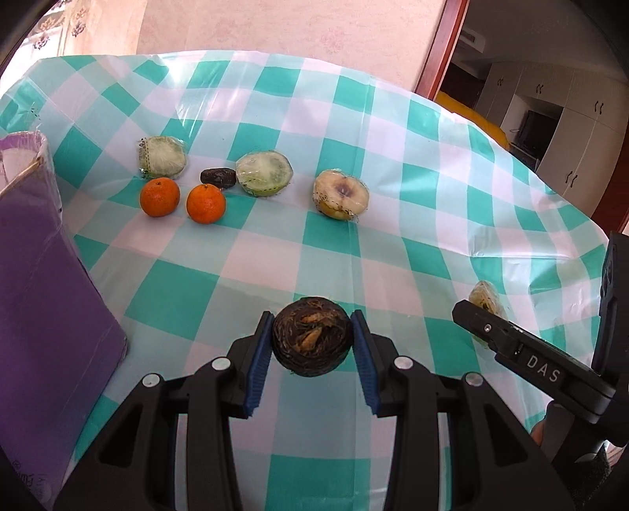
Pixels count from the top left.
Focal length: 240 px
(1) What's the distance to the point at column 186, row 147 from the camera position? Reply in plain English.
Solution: Close to 253 millimetres.
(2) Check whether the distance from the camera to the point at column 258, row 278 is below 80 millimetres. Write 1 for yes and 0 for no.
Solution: 0
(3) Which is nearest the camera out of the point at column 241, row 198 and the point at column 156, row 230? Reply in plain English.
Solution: The point at column 156, row 230 is closest.
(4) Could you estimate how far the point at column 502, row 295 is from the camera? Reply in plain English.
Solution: Estimated at 250 millimetres.
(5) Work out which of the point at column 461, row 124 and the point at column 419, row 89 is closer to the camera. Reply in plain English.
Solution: That's the point at column 461, row 124.
